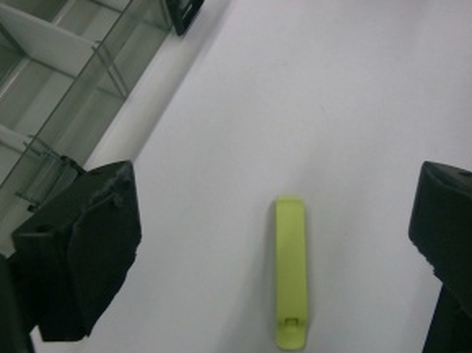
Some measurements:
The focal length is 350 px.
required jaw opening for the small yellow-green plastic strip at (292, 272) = 1.4 cm
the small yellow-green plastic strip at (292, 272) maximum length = 6.8 cm
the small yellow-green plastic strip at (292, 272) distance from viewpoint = 15.4 cm
